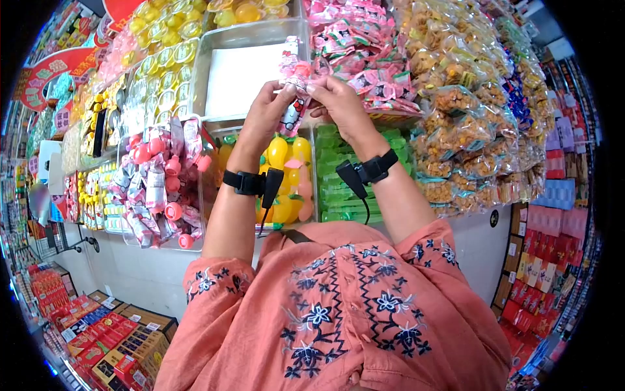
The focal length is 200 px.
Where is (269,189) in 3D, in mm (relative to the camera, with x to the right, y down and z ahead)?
(-55, -8, 344)

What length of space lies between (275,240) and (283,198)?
4.95 inches

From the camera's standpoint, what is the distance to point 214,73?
0.478 meters

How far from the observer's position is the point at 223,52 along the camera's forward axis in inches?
18.01

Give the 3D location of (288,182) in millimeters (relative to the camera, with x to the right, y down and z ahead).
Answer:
(-34, -31, 554)

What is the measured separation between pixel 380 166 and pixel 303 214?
0.304 meters

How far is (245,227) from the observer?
0.315 m

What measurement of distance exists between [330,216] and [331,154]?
0.168 meters

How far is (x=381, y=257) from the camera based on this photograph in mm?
258

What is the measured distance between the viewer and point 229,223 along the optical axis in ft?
0.978

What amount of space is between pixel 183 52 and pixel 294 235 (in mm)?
572

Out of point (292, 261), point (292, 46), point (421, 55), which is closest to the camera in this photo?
point (292, 261)

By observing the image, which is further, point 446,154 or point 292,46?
point 292,46

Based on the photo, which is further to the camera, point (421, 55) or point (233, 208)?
point (421, 55)

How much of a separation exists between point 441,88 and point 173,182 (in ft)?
1.860

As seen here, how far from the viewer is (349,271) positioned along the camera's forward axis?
0.748ft

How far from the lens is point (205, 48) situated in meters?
0.474

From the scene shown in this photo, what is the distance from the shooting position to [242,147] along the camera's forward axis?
0.301 m

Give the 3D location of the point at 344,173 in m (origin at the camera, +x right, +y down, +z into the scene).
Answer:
(0.074, -0.035, 0.338)

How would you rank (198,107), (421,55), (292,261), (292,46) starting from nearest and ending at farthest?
(292,261) → (421,55) → (292,46) → (198,107)

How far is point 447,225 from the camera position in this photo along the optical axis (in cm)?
26.8

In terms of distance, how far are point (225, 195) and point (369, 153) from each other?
0.238 m

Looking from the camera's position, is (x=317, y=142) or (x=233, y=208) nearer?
(x=233, y=208)
